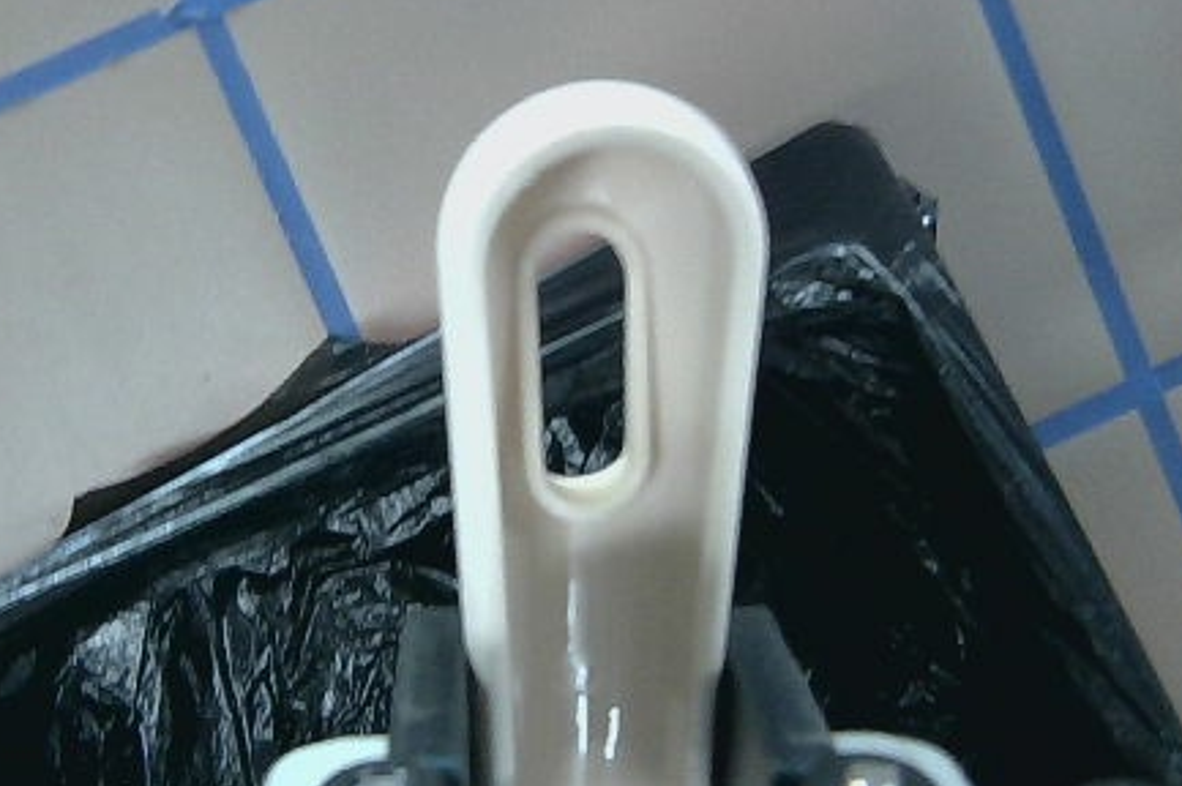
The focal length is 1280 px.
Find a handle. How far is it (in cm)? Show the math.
Position in the image: (599, 577)
Edges: (459, 545), (732, 545)
Size in pixels = 732 - 459 = 273 px
Real size ~ 3.2 cm
Distance = focal length * real size / size in pixels = 1280 * 3.2 / 273 = 15.0 cm
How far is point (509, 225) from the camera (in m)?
0.131
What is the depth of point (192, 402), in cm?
41.4
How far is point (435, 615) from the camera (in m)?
0.153
